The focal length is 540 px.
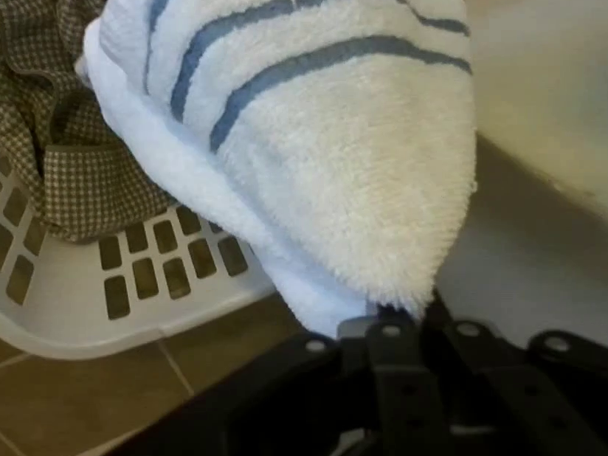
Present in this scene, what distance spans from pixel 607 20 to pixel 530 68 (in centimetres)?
8.7

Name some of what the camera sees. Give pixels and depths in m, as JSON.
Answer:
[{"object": "brown checked cloth", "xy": [94, 185], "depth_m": 0.596}]

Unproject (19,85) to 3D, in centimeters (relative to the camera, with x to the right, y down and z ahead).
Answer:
(-29.7, -14.9, 57.0)

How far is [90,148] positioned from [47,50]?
0.342 ft

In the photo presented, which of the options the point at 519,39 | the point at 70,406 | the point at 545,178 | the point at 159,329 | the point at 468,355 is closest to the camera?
the point at 468,355

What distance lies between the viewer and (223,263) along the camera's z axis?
58.1 cm

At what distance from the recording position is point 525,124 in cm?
33.4

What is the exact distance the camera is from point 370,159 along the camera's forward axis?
0.465ft

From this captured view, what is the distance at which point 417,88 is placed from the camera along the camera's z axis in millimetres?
149

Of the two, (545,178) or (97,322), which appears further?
(97,322)

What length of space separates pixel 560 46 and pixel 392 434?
39.5 cm

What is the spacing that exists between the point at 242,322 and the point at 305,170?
0.797 metres

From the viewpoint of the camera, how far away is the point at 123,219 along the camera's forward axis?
2.050 feet

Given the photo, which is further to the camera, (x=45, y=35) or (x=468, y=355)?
(x=45, y=35)

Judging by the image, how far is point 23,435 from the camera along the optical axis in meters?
0.884

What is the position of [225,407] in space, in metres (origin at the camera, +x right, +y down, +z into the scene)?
(-0.015, 0.034, 0.101)

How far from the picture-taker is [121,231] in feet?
2.081

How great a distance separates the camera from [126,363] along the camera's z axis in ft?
2.867
